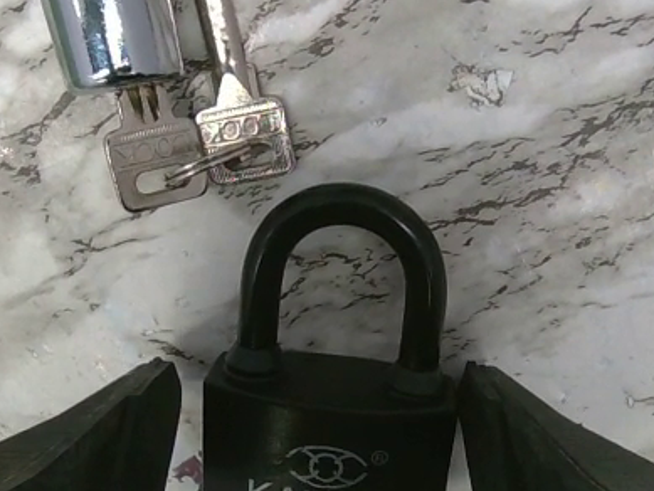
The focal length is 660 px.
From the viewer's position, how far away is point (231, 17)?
13.1 centimetres

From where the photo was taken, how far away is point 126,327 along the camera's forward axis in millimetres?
155

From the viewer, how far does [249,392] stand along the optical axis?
0.13 meters

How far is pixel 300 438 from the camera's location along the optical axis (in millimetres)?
123

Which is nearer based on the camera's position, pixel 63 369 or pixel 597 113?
pixel 597 113

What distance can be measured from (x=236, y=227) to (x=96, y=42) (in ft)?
0.15

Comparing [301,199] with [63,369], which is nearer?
[301,199]

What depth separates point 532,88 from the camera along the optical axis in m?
0.13

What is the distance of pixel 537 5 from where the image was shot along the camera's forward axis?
0.12 metres

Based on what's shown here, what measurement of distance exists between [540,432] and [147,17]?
0.308ft

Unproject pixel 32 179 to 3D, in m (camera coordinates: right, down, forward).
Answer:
(-0.064, -0.014, 0.147)

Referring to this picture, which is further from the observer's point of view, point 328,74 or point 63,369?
point 63,369

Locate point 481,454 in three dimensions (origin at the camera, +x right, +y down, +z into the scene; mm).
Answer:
(31, 41, 126)

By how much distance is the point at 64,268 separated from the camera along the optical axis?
15.2 cm

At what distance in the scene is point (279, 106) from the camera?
133mm

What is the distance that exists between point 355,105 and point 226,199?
0.03 metres

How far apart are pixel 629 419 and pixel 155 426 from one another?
106 mm

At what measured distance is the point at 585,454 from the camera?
3.46 inches

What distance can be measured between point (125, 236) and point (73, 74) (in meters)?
0.04

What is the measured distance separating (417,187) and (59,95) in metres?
0.08

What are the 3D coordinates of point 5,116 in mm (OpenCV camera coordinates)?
(-68, -27, 143)
